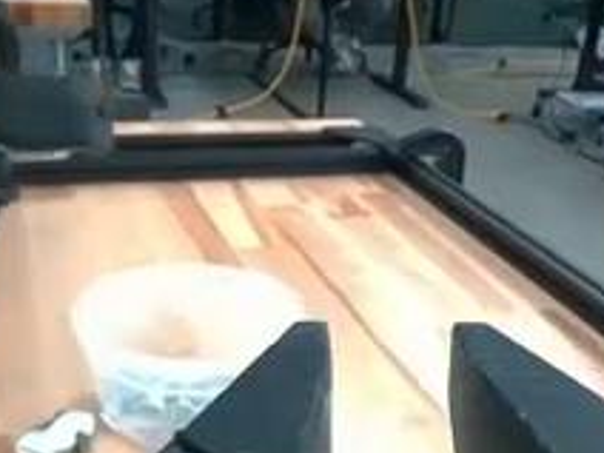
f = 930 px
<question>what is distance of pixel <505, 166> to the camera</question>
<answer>about 3.51 meters</answer>
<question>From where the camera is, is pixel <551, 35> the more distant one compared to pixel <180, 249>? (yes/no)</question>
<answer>yes</answer>
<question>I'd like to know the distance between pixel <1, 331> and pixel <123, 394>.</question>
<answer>about 0.13 meters</answer>
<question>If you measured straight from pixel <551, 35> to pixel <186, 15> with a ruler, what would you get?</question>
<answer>about 2.06 meters</answer>
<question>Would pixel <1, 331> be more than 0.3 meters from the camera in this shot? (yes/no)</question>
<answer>yes</answer>
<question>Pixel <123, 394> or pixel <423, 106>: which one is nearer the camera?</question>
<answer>pixel <123, 394></answer>
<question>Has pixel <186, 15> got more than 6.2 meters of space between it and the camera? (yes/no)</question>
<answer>no</answer>
